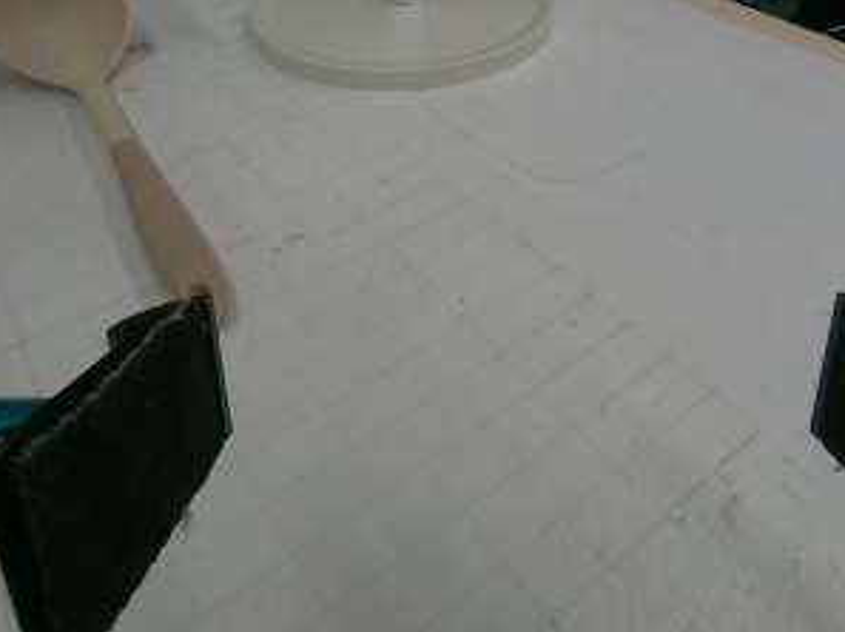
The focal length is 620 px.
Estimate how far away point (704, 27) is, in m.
0.41
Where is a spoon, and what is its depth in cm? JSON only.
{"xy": [44, 1], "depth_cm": 38.1}
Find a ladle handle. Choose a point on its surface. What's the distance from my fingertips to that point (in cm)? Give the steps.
Where the fingertips would meet: at (499, 340), depth ≈ 11.2 cm
Ladle handle: at (177, 246), depth ≈ 24.9 cm
Ahead = object depth - fingertip depth = 24.9 - 11.2 = 13.7 cm
Right of the fingertips ≈ -11.9 cm
Down from the fingertips ≈ -2.8 cm
Total distance = √(ahead² + right² + down²) = √(13.7² + (-11.9)² + (-2.8)²) = 18.4 cm
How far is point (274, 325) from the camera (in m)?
0.24
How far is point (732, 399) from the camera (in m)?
0.21
